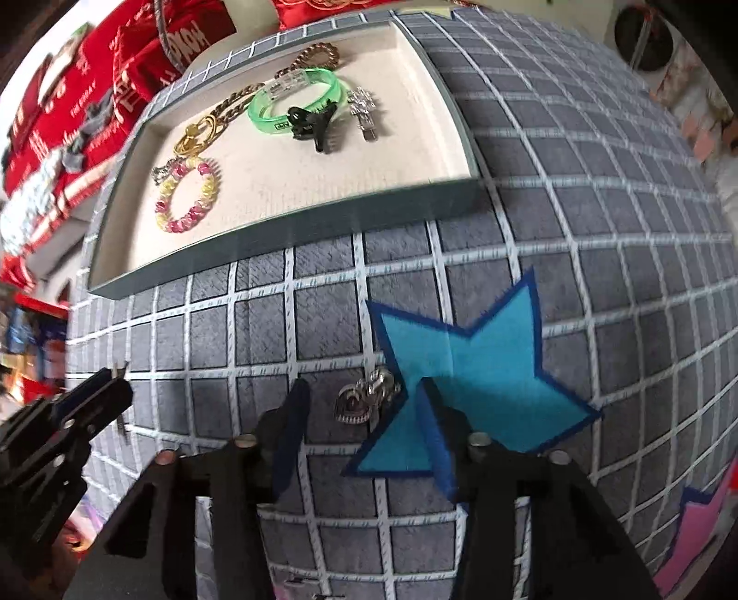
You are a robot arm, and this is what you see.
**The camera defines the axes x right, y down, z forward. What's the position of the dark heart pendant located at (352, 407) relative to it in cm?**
(-0.4, 4.4, 13.3)

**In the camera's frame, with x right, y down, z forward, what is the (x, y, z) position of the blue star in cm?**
(6.0, 2.7, 12.3)

